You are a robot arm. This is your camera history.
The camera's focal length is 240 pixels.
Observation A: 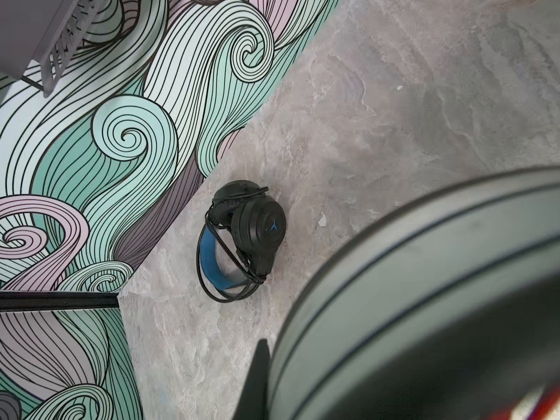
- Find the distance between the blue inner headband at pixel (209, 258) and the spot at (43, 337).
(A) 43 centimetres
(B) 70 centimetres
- A
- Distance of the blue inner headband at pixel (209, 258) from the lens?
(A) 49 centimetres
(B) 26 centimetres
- A
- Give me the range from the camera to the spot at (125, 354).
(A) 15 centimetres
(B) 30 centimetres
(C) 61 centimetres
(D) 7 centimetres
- C
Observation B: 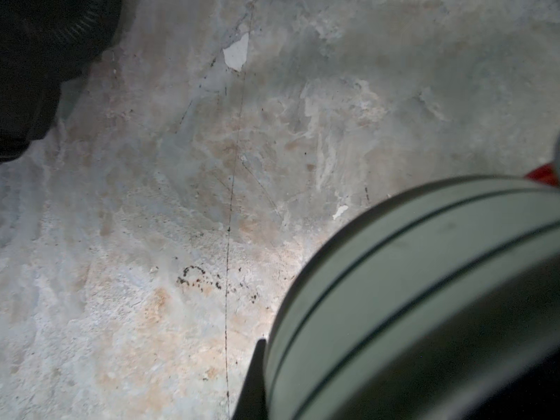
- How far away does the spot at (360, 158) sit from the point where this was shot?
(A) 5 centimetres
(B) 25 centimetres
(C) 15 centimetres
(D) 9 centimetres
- C
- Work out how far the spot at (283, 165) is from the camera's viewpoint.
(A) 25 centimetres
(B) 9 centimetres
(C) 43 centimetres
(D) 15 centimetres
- D
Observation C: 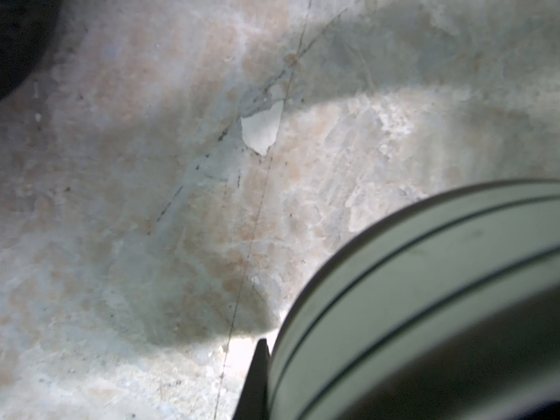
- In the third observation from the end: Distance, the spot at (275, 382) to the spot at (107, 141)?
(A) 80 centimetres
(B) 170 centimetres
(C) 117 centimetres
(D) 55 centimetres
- D
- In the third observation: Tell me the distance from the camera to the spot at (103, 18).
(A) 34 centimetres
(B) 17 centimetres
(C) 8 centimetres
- C
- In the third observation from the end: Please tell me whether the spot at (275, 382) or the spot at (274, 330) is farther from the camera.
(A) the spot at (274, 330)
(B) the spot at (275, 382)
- A
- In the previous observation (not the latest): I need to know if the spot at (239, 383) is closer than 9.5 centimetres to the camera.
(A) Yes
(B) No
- B
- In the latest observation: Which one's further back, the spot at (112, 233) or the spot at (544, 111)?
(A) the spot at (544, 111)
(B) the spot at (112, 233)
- A
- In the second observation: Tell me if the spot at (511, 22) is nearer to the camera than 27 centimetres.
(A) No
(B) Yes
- B
